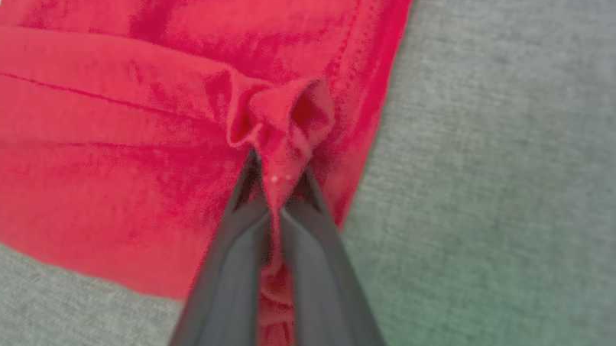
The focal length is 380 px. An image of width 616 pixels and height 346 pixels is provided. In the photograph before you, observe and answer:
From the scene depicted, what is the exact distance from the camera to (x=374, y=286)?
0.097 m

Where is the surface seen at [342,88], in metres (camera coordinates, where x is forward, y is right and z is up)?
(0.099, 0.009, 0.023)

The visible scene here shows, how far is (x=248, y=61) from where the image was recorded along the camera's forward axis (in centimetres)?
10.3

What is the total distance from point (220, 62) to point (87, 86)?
41mm

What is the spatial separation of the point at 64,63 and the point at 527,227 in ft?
0.438

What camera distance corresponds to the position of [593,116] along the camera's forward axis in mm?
95

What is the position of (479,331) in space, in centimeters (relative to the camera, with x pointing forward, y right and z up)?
(9.4, 4.0, -3.7)

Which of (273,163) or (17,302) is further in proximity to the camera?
(17,302)

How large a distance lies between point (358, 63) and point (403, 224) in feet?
0.141

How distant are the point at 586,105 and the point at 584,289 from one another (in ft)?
0.142

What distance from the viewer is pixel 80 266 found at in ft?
0.347

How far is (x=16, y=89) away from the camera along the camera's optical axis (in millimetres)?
108

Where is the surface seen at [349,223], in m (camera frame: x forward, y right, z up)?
(0.098, 0.010, -0.013)

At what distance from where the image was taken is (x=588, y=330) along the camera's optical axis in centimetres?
9.2

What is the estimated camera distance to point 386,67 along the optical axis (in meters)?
0.099

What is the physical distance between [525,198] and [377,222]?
0.115 ft

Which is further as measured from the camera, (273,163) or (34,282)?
(34,282)

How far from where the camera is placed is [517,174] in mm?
95

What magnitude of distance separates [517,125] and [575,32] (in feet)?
0.095

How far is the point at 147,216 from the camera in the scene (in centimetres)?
10.3
